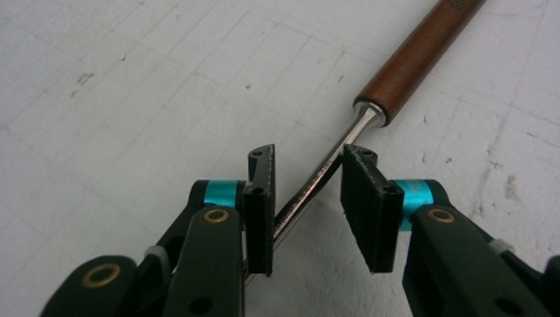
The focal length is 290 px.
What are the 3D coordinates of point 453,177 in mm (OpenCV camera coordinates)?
(70, 8, 114)

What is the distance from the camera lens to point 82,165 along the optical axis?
123 mm

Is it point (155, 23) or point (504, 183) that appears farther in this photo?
point (155, 23)

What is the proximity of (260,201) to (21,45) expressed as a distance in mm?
172

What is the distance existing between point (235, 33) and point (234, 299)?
13.7 cm

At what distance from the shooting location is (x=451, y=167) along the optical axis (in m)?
0.116

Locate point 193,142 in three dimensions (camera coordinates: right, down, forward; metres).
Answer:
(-0.037, -0.007, 0.125)

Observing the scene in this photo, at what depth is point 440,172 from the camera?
4.54 inches

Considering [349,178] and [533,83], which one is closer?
[349,178]

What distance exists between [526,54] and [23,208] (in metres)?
0.235

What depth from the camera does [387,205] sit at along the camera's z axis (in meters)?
0.068

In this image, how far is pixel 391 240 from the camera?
0.234 ft

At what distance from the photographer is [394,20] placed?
0.488 feet

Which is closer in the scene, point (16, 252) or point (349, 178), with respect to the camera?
point (349, 178)

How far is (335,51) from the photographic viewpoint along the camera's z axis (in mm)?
142

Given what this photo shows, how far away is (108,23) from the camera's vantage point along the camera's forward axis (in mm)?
156

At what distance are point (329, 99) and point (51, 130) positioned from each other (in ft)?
0.421
